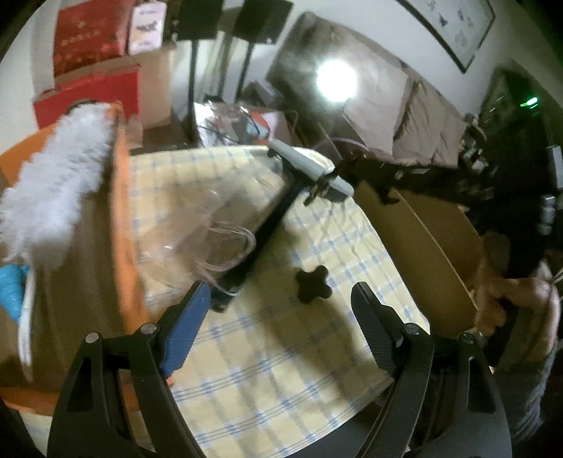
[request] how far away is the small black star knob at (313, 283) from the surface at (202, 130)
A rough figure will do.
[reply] 52 centimeters
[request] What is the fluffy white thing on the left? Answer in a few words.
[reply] A duster
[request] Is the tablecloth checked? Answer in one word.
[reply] Yes
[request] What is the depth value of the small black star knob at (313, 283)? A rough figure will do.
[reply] 23 centimeters
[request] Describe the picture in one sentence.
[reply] A gripper's black fingers reach toward a table with a checked cloth holding a small black knob-like piece, a long black-handled tool and clear plastic, with a fluffy white duster in an orange-rimmed bin on the left and a hand holding a black device on the right.
